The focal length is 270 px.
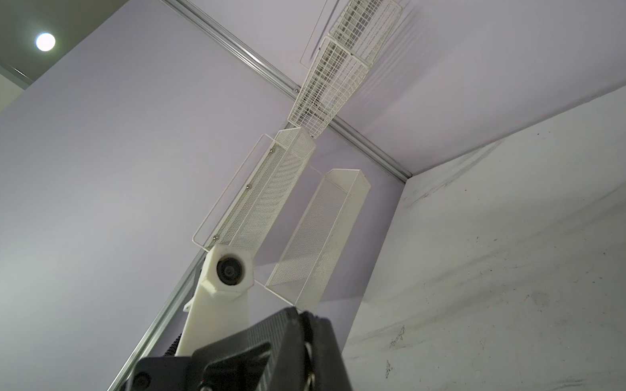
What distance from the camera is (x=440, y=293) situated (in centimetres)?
49.1

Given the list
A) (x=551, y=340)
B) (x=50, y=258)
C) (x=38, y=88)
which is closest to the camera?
(x=551, y=340)

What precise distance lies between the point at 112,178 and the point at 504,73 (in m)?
0.84

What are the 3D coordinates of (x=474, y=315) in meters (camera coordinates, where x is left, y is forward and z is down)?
(-0.238, 0.414, 0.164)

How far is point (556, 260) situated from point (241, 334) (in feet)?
1.35

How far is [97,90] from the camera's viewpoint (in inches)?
24.92

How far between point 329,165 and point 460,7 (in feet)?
1.51

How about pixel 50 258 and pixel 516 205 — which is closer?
pixel 516 205

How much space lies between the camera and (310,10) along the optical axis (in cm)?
56.5

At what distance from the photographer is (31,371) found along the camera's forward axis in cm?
50.9

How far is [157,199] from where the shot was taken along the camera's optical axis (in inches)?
24.68

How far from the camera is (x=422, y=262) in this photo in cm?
57.4

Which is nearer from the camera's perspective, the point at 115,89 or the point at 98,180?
the point at 98,180

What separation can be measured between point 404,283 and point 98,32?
949 mm

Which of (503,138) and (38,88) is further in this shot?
(38,88)

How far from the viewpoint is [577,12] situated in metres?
0.37

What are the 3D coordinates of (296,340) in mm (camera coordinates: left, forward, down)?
(5, 83, 40)

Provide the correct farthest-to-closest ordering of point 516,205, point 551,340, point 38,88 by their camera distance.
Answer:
point 38,88 → point 516,205 → point 551,340

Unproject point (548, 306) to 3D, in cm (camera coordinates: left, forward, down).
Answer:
(-28.3, 33.7, 12.4)

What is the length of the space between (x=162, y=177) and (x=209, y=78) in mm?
288

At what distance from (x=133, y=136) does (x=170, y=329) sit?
428 millimetres

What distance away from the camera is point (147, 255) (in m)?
0.60

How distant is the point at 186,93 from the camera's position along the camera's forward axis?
697 millimetres
